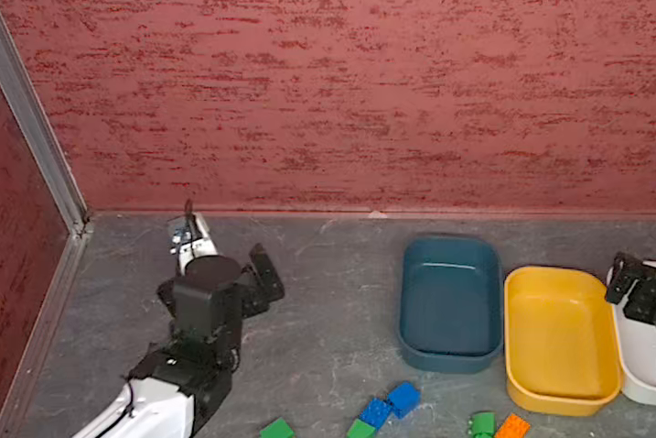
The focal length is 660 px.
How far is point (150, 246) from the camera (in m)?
1.208
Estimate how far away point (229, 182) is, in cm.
121.9
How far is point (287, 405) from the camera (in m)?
0.994
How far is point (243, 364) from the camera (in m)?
1.045
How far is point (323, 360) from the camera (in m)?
1.044
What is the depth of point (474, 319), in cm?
108.3
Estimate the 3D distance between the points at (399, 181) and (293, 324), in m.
0.330
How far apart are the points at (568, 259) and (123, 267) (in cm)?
79.0
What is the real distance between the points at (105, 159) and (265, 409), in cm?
54.9
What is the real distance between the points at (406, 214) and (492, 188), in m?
0.169
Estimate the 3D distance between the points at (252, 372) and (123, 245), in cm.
37.8
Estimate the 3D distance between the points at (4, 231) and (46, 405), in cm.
28.3
